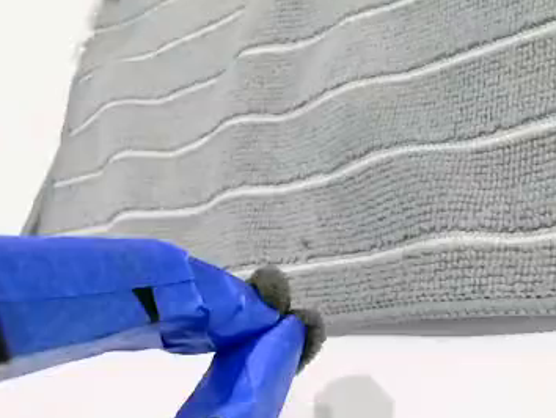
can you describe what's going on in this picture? a gray towel with white stripes is spread out on a bright white surface. a gripper with blue-wrapped fingers and dark fuzzy-looking tips reaches in from the lower left, right by the towel's bottom edge.
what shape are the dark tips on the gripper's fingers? rounded, like little knobs
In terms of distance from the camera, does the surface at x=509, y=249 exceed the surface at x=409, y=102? No.
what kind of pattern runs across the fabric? thin white wavy stripes on gray
